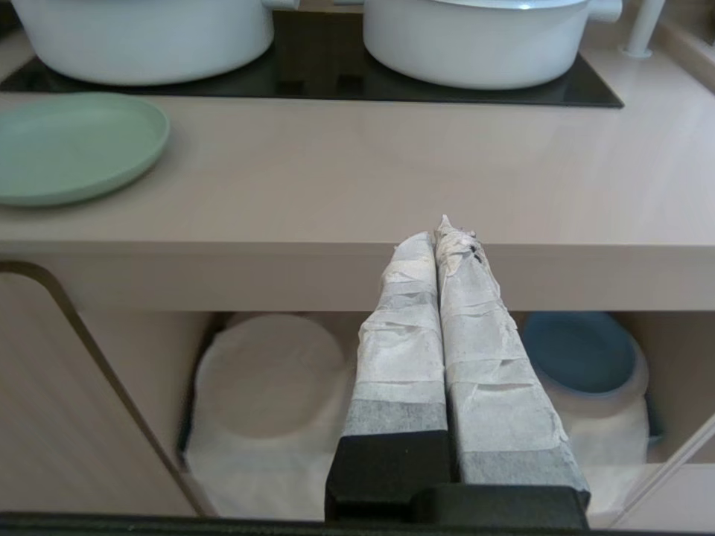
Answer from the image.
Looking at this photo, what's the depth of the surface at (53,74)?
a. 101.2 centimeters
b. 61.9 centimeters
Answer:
b. 61.9 centimeters
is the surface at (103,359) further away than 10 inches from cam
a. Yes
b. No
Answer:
a. Yes
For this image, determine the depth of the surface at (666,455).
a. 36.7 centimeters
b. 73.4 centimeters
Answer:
b. 73.4 centimeters
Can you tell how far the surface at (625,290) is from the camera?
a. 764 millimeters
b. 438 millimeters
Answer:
b. 438 millimeters
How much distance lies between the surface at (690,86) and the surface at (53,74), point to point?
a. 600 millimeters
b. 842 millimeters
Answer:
b. 842 millimeters
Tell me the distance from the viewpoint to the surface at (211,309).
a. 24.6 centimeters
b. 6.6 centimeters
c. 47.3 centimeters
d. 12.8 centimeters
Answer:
c. 47.3 centimeters
